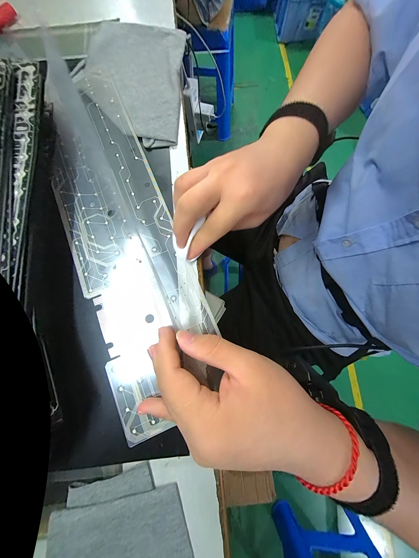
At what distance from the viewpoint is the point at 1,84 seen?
179 millimetres

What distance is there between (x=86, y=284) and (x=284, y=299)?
0.336 metres

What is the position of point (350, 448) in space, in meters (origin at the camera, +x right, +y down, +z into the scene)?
(0.094, 0.113, 0.124)

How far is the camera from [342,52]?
218mm

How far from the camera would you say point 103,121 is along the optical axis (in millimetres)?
229

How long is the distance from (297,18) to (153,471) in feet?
9.282

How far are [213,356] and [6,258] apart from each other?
7.11 inches

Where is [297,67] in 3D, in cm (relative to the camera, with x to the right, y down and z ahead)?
(78.9, -190.3, 167.3)

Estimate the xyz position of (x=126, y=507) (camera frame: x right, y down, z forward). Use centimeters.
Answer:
(-6.6, 18.4, 15.0)

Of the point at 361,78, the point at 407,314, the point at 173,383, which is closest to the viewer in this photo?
the point at 173,383

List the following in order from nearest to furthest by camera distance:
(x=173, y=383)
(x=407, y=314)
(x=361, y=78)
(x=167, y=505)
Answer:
(x=173, y=383)
(x=167, y=505)
(x=407, y=314)
(x=361, y=78)

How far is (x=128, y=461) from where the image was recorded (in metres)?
0.161

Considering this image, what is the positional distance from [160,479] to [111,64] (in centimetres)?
46.7

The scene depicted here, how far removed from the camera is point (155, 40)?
0.834 ft

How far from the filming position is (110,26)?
25.3 centimetres

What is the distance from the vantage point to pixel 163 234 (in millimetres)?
203

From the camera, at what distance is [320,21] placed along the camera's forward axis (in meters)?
1.570

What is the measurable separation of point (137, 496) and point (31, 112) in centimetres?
36.0

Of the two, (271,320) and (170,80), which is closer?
(170,80)

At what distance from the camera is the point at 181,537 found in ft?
0.487

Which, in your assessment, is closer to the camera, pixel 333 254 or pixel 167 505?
pixel 167 505

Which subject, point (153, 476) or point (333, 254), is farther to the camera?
point (333, 254)

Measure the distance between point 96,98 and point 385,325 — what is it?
44.0cm
